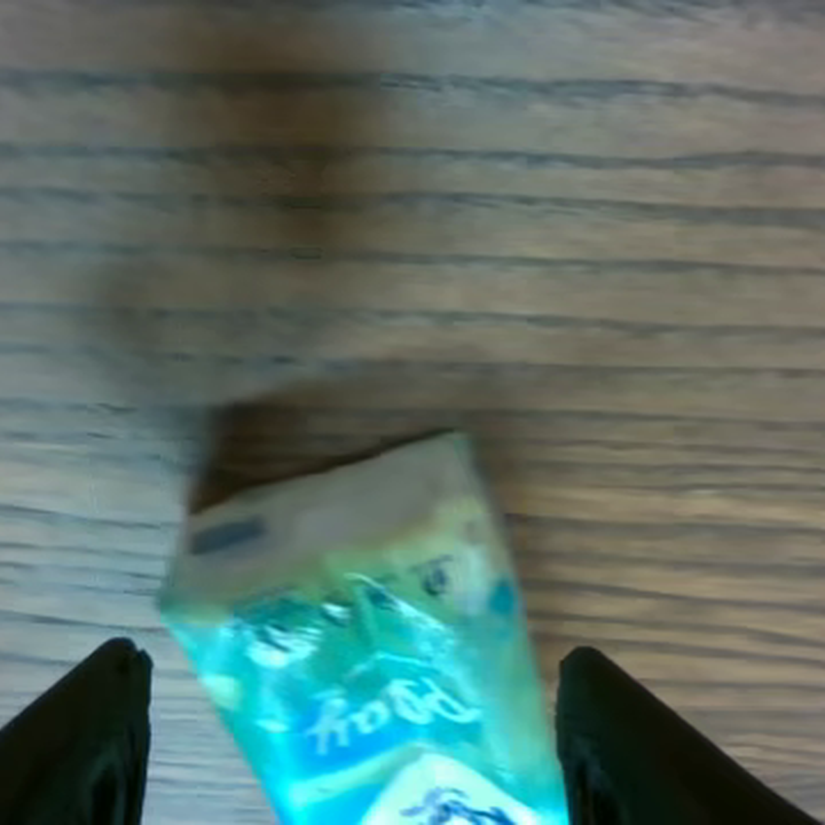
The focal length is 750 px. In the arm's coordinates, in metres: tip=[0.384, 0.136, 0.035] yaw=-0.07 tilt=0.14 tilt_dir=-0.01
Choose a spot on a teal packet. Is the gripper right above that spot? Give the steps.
Teal packet: at (342, 606)
Going straight down, the gripper lands at: (364, 636)
Offset right in the image ~ -0.002 m
Offset up in the image ~ 0.005 m
Image right, in the arm's axes = (cos(yaw), sin(yaw)) = (cos(-0.07), sin(-0.07)) = (0.998, -0.070)
Image up, in the arm's axes = (-sin(yaw), cos(yaw)) = (0.070, 0.998)
Move = offset right * image right + offset up * image up = -0.002 * (0.998, -0.070) + 0.005 * (0.070, 0.998) = (-0.002, 0.005) m
New position = tip + move = (0.384, 0.136) + (-0.002, 0.005) = (0.382, 0.141) m
Distance to move = sqrt((-0.002)**2 + 0.005**2) = 0.005 m
Lined up (within 0.02 m)? 0.005 < 0.02, so yes
